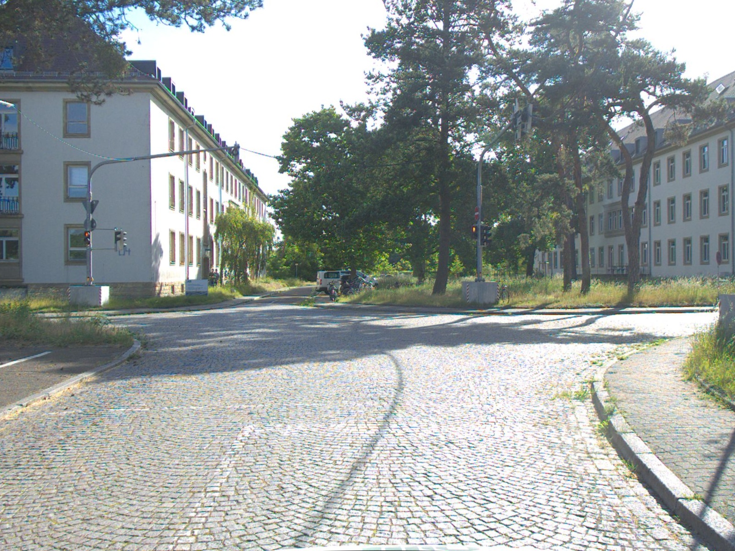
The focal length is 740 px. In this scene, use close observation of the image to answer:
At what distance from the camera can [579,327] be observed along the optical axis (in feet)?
70.5

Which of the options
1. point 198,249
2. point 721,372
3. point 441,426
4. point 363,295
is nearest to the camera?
point 441,426

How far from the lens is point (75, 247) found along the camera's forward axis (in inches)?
1809

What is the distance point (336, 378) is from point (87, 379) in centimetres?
394

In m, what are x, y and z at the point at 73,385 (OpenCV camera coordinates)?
(-4.33, 1.54, 11.00)

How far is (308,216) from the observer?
5489 centimetres

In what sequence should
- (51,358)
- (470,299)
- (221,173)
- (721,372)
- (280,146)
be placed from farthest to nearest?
(221,173), (280,146), (470,299), (51,358), (721,372)

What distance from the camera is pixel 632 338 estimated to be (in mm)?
18339

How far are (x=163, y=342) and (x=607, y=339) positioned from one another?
423 inches

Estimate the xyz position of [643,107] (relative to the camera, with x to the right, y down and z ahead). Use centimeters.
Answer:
(1137, -660, 3031)

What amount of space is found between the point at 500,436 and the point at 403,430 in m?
0.94

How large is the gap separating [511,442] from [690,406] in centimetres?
258

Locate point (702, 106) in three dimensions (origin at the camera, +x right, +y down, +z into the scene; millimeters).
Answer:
(13833, -6673, 30359)

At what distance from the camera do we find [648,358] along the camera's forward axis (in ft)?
42.6

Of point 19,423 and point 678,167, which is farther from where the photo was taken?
point 678,167

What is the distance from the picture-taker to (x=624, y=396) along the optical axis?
899cm

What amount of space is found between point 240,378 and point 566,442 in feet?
18.6

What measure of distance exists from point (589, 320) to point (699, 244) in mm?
41157

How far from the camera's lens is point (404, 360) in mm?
13244

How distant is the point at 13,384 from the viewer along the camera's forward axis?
426 inches

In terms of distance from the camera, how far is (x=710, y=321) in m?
11.4

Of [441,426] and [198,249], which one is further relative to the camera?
[198,249]
